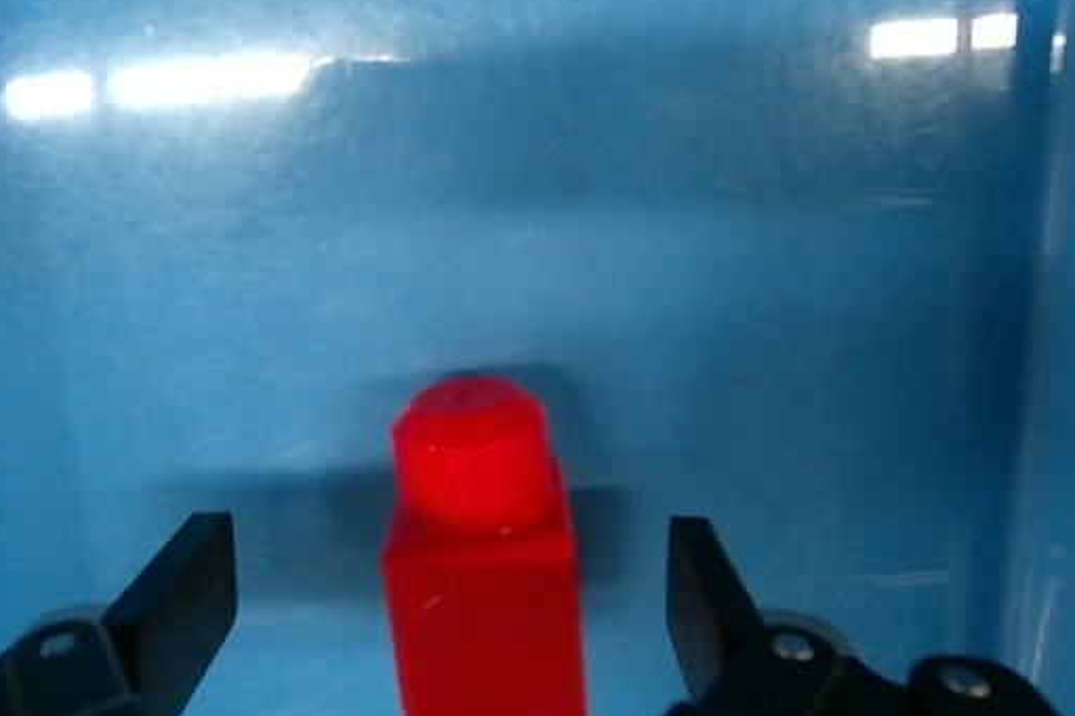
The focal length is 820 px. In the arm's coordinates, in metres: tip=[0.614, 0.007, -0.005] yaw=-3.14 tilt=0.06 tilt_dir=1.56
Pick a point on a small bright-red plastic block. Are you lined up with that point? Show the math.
Small bright-red plastic block: pixel (484, 603)
Spot straight below the gripper: (449, 572)
Gap right in the picture ≈ 0.009 m
Gap up in the picture ≈ 0.013 m (as if seen from straight overhead; perspective puts the point's pixel below the landing spot)
Picture right, in the arm's axes = (cos(yaw), sin(yaw)) = (cos(-3.14), sin(-3.14)) = (-1.000, -0.002)
Picture up, in the arm's axes = (-sin(yaw), cos(yaw)) = (0.002, -1.000)
Move = gap right × picture right + gap up × picture up = 0.009 × (-1.000, -0.002) + 0.013 × (0.002, -1.000) = (-0.009, -0.013) m
New position = tip + move = (0.614, 0.007) + (-0.009, -0.013) = (0.605, -0.006) m
Length of the move = √((-0.009)² + (-0.013)²) = 0.016 m
Lined up (within 0.02 m)? 0.016 < 0.02, so yes
